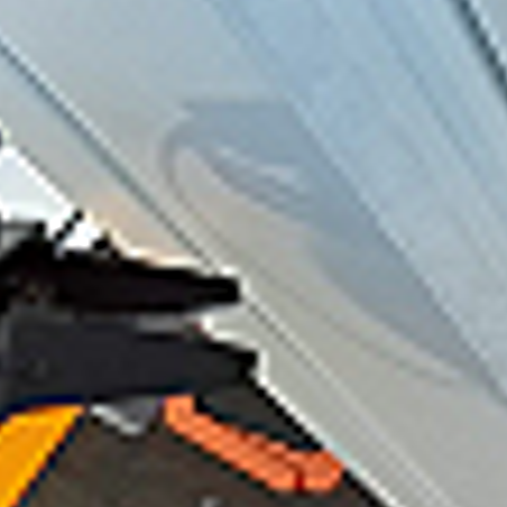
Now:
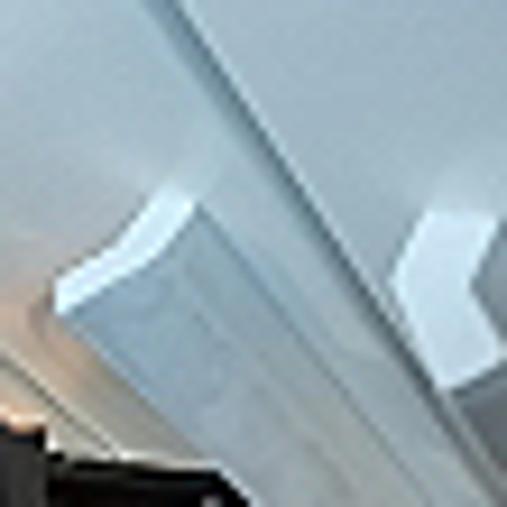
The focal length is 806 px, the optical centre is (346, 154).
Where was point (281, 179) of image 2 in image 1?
out of view
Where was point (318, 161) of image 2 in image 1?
out of view
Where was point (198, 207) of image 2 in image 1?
out of view
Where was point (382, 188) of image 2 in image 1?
out of view
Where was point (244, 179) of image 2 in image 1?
out of view
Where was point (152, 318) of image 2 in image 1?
out of view
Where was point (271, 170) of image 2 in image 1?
out of view
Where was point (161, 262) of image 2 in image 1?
out of view
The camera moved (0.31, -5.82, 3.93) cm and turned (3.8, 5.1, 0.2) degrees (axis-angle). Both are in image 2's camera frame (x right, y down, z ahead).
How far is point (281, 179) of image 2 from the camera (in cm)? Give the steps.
Same point in image 1: out of view, so can't triangulate
Depth by eye ≈ 14.2 cm
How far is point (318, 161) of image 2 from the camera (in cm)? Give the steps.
Same point in image 1: out of view, so can't triangulate
Depth by eye ≈ 13.1 cm
